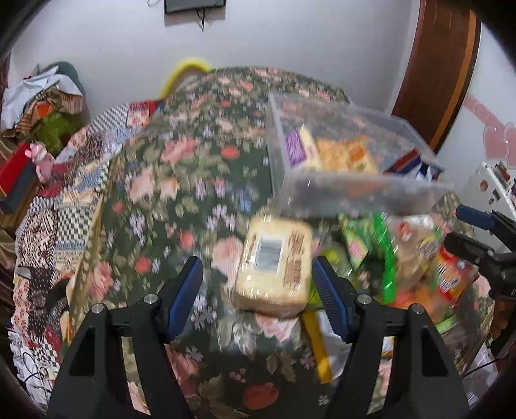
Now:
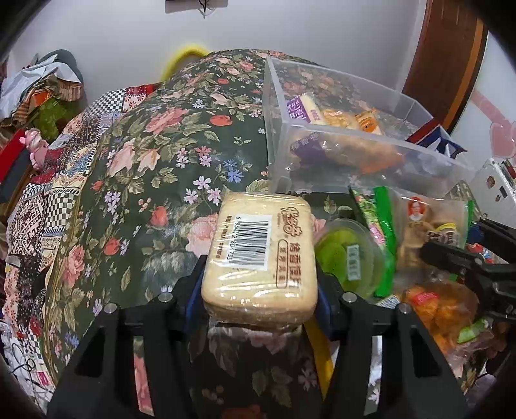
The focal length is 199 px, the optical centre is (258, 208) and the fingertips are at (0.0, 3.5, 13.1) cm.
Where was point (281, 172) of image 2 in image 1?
[284, 202]
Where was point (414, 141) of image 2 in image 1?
[397, 169]
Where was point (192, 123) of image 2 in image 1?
[205, 155]
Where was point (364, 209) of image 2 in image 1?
[346, 231]
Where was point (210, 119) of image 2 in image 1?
[220, 151]
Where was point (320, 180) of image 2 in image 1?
[315, 207]
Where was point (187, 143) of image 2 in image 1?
[203, 176]
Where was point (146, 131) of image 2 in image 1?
[163, 160]
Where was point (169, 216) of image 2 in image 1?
[195, 239]
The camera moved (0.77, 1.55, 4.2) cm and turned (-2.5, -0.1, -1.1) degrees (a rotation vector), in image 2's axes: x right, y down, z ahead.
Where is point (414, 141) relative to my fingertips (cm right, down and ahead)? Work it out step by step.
Match in image 1: (397, 169)
Lens distortion: too large to triangulate
Estimated depth ≈ 15.2 cm
Right of the camera ≈ 16.4 cm
Down from the camera ≈ -7.0 cm
Offset = (right, down, depth) - fingertips = (16.4, -7.0, 15.2) - (0.0, 3.5, 13.1) = (16.4, -10.5, 2.1) cm
Is that point where the fingertips would close? no
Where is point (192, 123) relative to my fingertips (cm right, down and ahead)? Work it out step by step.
Match in image 1: (205, 155)
Lens distortion: too large to triangulate
Estimated depth ≈ 20.8 cm
Right of the camera ≈ -7.8 cm
Down from the camera ≈ -9.9 cm
Offset = (right, down, depth) - fingertips = (-7.8, -9.9, 20.8) - (0.0, 3.5, 13.1) = (-7.8, -13.4, 7.7) cm
Is that point where the fingertips would close? no
